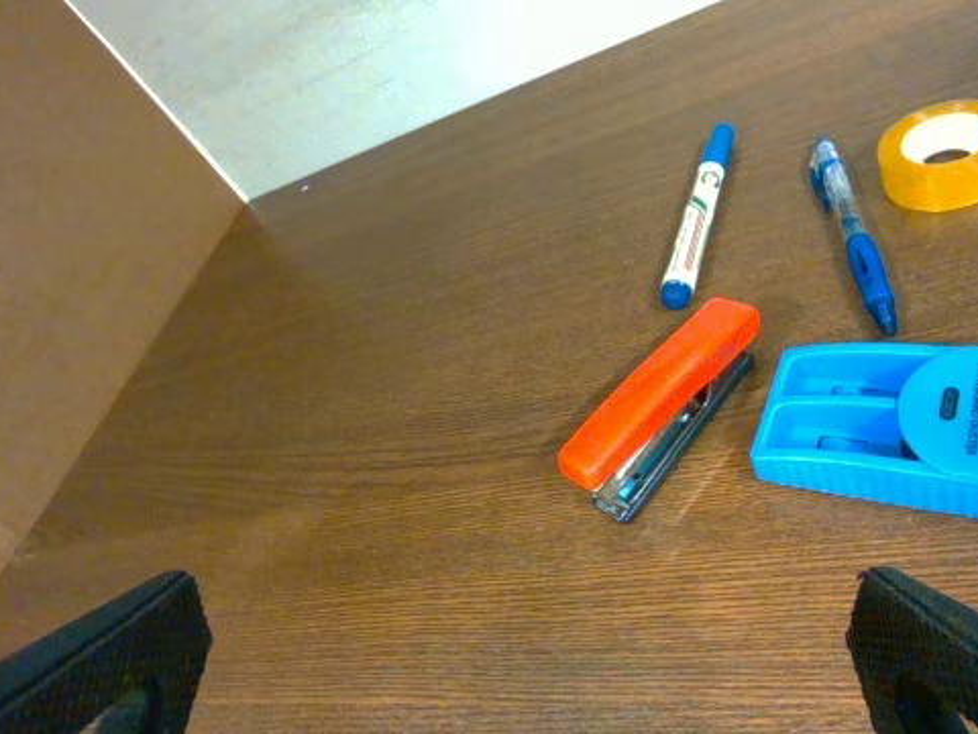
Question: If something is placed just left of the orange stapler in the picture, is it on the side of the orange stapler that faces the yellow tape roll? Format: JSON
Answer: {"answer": "no"}

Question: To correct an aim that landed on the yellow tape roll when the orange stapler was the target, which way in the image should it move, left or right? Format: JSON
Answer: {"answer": "left"}

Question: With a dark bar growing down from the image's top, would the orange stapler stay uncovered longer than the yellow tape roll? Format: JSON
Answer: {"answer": "yes"}

